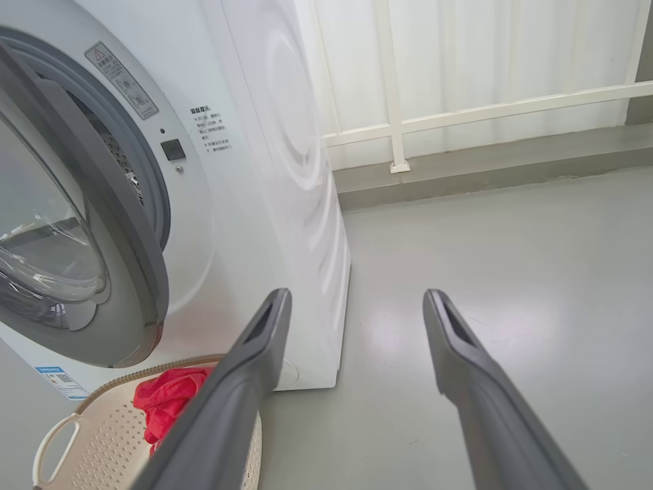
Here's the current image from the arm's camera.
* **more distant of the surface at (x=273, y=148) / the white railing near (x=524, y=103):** The white railing near (x=524, y=103).
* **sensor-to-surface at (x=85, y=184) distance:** 27.5 centimetres.
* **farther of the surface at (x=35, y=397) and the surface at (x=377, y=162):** The surface at (x=377, y=162).
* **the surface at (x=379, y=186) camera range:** 125.7 centimetres.
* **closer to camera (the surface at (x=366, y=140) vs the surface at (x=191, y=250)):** The surface at (x=191, y=250).
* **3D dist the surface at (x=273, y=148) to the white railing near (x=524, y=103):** 112.2 centimetres.
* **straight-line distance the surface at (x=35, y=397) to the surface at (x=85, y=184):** 86.6 centimetres.
